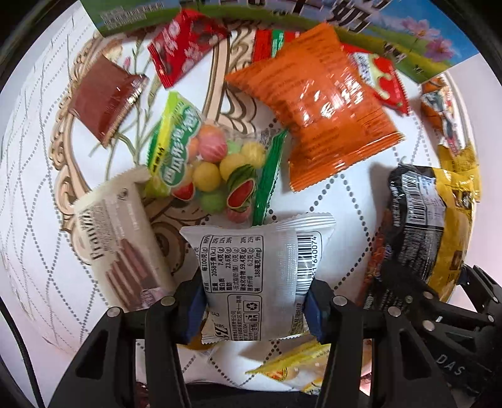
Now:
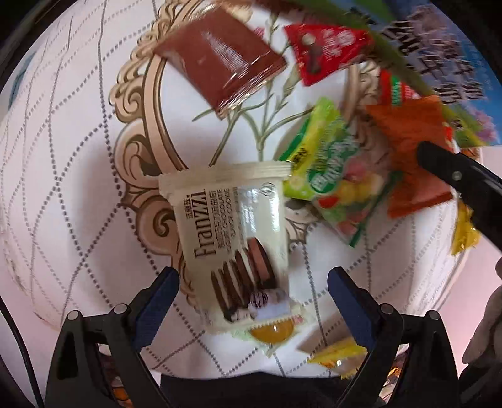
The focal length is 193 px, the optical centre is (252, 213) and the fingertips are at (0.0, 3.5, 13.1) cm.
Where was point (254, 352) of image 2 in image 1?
[193, 360]
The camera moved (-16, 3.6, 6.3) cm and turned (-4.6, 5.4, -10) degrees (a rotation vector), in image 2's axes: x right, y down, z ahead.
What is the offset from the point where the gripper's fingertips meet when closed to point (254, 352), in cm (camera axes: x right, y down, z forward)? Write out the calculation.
Match in image 1: (193, 360)
Lens distortion: too large to triangulate
Depth by eye ≈ 13.6 cm
Right of the camera ≈ 0.2 cm
Down from the camera ≈ 12.1 cm
Offset = (right, down, depth) - fingertips = (0.2, 12.1, 13.6) - (0.0, 3.5, 13.1) = (0.2, 8.6, 0.5) cm
Between the fingers? no
